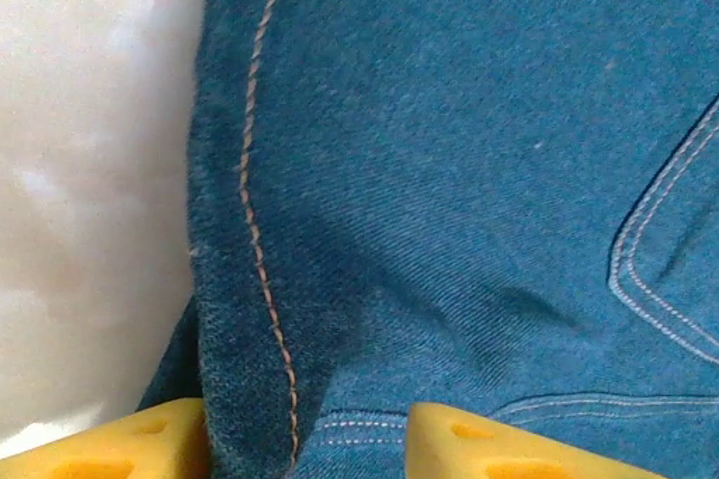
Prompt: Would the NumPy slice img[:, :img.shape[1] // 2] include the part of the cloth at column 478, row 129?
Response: no

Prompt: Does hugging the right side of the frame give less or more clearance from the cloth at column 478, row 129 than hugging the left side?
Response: less

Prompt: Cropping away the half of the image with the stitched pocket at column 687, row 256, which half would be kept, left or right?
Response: left

